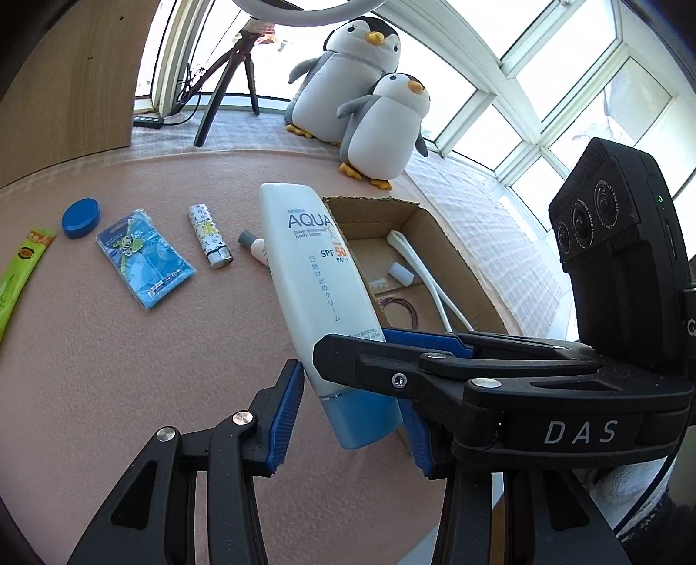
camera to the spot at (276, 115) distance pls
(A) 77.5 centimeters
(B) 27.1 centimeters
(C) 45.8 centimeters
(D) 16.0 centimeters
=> C
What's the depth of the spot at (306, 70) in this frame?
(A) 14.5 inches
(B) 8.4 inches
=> A
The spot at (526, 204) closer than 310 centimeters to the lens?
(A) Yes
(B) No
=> A
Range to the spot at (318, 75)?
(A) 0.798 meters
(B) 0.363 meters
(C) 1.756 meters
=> B
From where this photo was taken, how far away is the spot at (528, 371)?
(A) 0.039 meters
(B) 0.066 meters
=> B
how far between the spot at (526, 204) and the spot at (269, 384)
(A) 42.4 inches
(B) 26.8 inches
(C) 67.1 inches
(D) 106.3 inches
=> C
